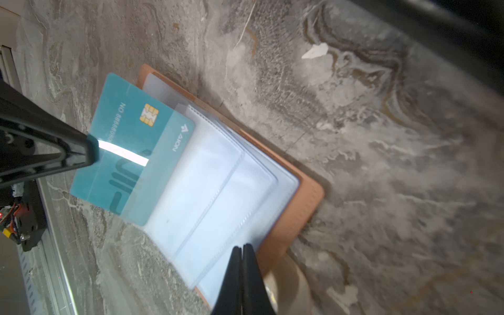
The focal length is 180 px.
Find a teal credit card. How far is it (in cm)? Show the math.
Location: (142, 134)
Edges: (99, 206), (153, 98)
Apparent span = √((153 - 99)² + (206 - 98)²) = 121 px
True span ≈ 8.3 cm
Depth = focal length · true span / apparent span = 180 · 8.3 / 121 = 12.3 cm
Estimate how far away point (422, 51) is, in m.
0.08
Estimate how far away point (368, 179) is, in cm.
8.3
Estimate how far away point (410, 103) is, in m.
0.08
